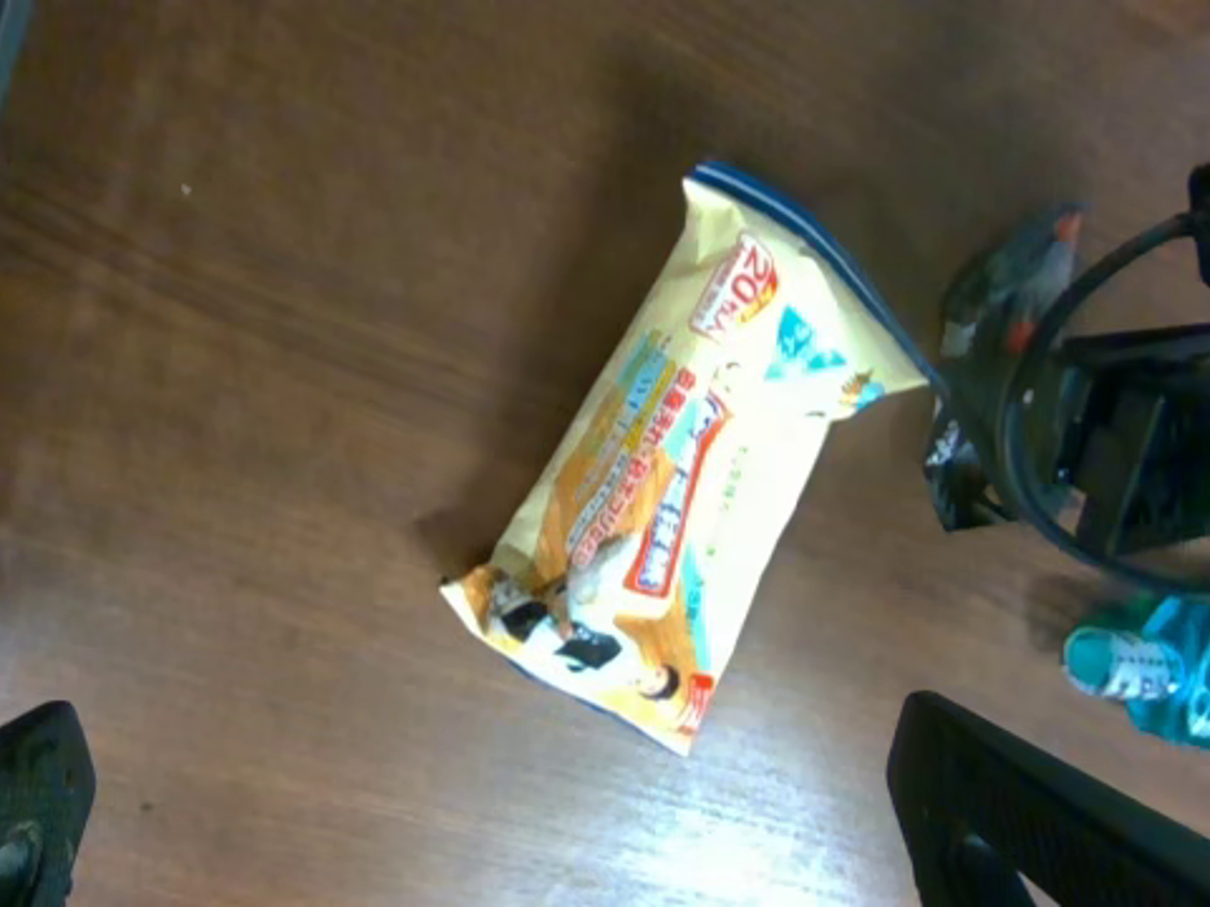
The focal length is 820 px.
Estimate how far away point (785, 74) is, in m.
0.335
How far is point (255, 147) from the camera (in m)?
0.306
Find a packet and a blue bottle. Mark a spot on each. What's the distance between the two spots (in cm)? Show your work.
Packet: at (760, 351), depth ~ 30.8 cm
Blue bottle: at (1163, 663), depth ~ 37.3 cm
Difference across the image ~ 24.8 cm
Depth difference = 37.3 - 30.8 = 6.5 cm
Distance = sqrt(difference across the image**2 + depth difference**2) = sqrt(24.8**2 + 6.5**2) = 25.6 cm
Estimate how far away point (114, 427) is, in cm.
31.3
